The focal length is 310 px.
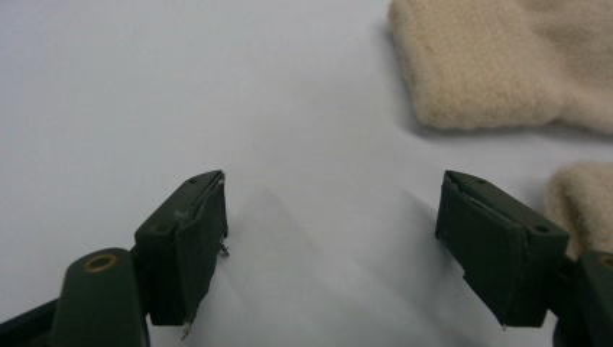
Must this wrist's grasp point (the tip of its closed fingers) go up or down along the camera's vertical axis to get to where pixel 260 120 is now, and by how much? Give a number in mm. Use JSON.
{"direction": "up", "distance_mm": 30}

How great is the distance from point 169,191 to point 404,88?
4.12 inches

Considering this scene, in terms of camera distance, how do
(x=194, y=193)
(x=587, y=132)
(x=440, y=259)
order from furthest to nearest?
(x=587, y=132), (x=440, y=259), (x=194, y=193)

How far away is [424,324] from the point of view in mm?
92

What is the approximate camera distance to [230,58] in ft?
0.48

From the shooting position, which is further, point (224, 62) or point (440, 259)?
point (224, 62)

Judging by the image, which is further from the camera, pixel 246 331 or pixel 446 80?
pixel 446 80

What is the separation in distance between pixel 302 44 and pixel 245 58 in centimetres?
2.9

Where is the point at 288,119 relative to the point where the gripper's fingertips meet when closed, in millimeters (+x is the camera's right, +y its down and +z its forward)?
(-16, -31, 17)

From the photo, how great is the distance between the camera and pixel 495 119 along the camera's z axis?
0.380 ft

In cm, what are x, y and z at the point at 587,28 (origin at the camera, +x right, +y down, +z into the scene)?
(10.9, -5.7, 12.1)

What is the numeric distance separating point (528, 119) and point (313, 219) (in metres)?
0.09

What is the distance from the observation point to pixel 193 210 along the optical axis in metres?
0.07

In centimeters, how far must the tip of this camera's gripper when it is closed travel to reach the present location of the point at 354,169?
1.5

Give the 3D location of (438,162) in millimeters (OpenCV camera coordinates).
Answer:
(51, -4, 118)

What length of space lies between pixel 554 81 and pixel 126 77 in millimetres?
177

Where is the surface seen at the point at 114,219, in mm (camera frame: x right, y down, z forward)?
(-67, 16, 109)

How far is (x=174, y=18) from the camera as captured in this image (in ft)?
0.53

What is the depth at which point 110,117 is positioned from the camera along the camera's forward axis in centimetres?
13.1

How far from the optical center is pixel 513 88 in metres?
0.11

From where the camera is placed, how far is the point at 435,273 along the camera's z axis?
0.324 ft

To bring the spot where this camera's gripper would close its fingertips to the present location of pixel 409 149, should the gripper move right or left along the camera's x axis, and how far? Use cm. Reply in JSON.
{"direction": "right", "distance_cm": 3.1}

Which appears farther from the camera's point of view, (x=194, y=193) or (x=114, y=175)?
(x=114, y=175)

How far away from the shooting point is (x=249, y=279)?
98 millimetres

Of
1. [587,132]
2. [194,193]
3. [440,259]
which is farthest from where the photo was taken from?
[587,132]

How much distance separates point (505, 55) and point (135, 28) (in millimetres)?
172

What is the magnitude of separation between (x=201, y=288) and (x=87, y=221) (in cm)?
6.4
